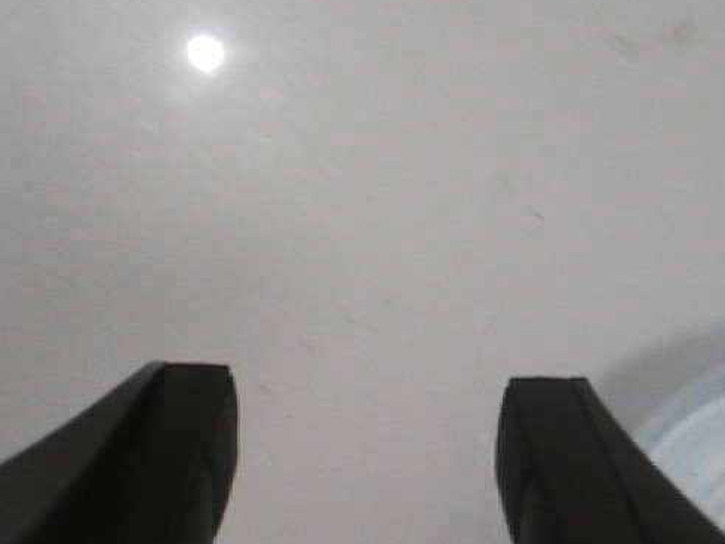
* **point (27, 506) camera range (mm):** 77
* **point (630, 507) camera range (mm):** 84
* **point (369, 243) camera range (mm):** 294
* **point (11, 510) camera range (mm):** 77
* **point (149, 325) camera range (mm):** 302
* **point (5, 14) camera range (mm):** 312
